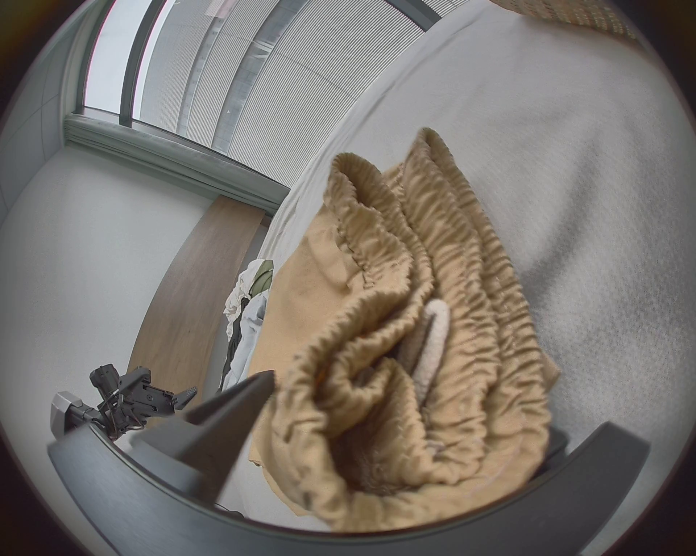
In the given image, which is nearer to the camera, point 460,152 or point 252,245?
point 460,152

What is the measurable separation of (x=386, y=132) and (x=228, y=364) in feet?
1.918

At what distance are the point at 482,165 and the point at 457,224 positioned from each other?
49 millimetres

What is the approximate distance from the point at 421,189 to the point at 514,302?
61mm

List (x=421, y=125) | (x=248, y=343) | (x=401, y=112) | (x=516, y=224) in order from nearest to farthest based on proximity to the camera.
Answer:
(x=516, y=224) → (x=421, y=125) → (x=401, y=112) → (x=248, y=343)

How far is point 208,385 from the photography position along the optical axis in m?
0.682

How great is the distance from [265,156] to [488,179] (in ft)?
4.735

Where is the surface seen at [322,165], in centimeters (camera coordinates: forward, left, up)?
(45.9, 6.8, 30.6)

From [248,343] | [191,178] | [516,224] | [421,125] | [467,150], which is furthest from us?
[191,178]

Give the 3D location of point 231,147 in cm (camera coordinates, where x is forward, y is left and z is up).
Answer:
(102.4, 81.8, 92.6)

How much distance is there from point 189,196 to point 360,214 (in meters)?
1.632

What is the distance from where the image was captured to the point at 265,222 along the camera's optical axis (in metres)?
1.322

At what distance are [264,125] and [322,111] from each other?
383 mm

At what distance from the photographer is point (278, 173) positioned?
47.44 inches

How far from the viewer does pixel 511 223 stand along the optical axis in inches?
2.36

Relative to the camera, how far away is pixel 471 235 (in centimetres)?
6.6

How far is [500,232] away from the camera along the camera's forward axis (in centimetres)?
6.4

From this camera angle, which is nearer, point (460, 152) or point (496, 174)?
point (496, 174)

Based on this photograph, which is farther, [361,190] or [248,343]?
[248,343]

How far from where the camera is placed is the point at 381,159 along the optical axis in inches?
7.18

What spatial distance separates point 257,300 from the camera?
45.3cm

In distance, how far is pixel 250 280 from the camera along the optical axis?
21.79 inches

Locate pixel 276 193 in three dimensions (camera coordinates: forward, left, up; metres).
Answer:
(1.228, 0.507, 0.617)
